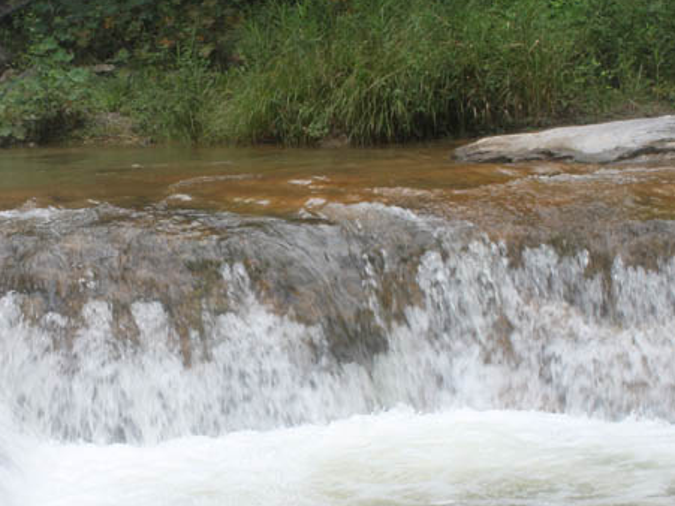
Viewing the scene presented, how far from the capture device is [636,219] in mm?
6785

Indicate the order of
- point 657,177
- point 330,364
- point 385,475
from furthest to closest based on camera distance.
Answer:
point 657,177
point 330,364
point 385,475

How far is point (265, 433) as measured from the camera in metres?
5.88

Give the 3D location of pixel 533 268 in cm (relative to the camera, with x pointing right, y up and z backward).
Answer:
(96, -8, -660)

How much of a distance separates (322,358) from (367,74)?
13.9 feet

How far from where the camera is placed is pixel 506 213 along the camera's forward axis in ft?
22.4

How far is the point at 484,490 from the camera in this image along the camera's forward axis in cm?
505

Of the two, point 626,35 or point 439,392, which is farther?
point 626,35

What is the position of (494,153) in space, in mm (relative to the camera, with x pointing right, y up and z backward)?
(997, 634, -8550)

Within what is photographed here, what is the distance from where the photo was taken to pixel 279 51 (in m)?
10.9

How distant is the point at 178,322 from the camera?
6.04 metres

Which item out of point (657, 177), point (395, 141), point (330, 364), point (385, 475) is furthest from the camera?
point (395, 141)

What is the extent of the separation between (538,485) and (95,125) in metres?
7.14

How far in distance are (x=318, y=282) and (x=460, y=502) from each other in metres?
1.72

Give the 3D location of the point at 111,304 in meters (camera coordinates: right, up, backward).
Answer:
(-1.05, -0.24, -6.01)

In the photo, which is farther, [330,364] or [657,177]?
[657,177]

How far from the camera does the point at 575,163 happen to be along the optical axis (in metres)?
8.23

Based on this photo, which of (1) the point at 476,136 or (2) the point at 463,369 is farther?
(1) the point at 476,136

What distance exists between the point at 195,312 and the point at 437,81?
4.39 metres

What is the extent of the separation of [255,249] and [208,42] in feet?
21.4

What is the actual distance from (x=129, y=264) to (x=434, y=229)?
1.56 m

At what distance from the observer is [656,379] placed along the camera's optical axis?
252 inches

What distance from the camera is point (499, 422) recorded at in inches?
238
